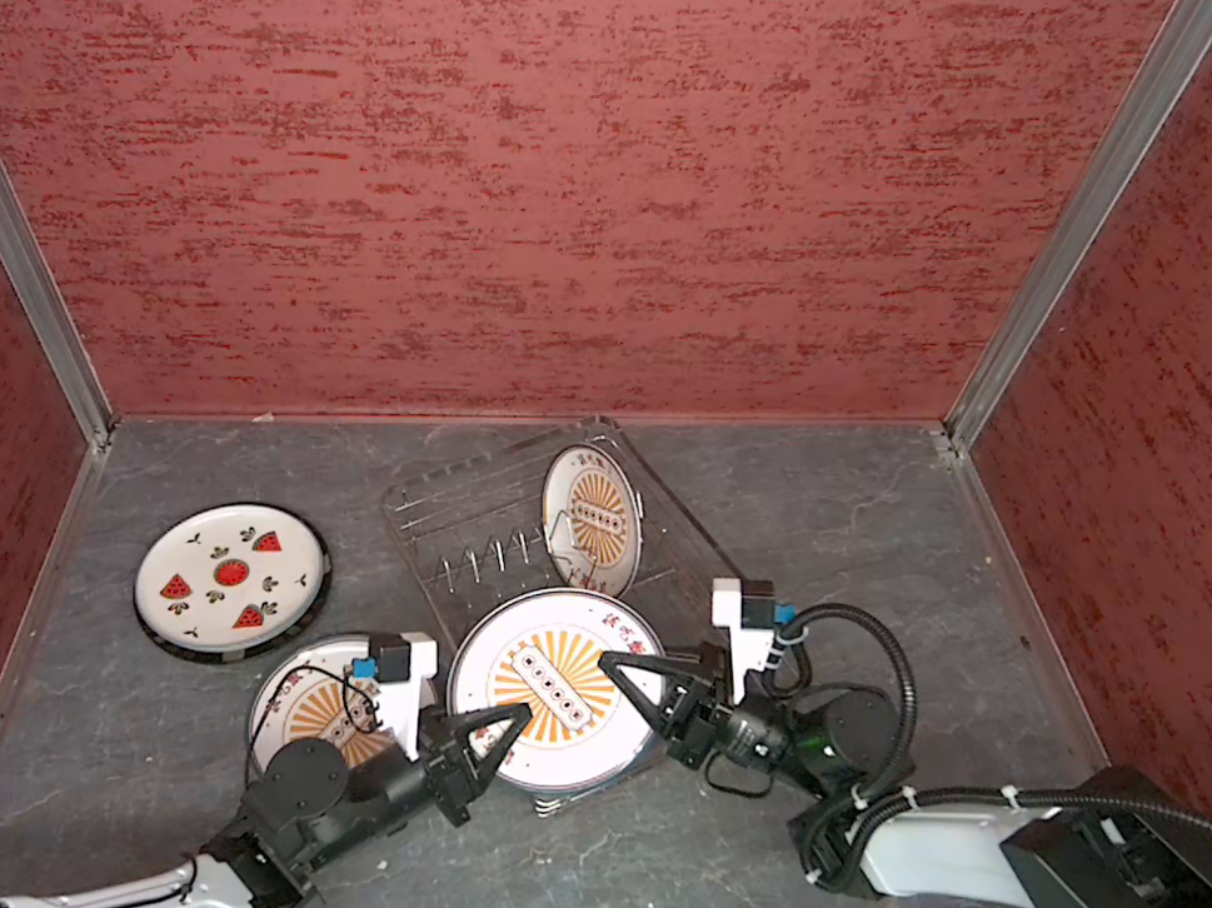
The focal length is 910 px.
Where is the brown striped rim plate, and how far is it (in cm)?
(224, 582), 104.1 cm
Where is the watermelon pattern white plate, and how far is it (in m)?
(228, 579), 1.043 m
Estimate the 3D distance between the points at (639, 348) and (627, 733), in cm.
60.2
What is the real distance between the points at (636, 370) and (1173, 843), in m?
0.836
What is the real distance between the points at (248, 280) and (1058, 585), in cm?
105.0
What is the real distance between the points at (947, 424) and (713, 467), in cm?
37.0
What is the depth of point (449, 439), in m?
1.234
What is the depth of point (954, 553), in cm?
111.6
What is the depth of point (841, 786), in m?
0.671
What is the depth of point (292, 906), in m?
0.639
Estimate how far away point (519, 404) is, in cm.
126.7
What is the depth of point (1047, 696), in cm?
102.6
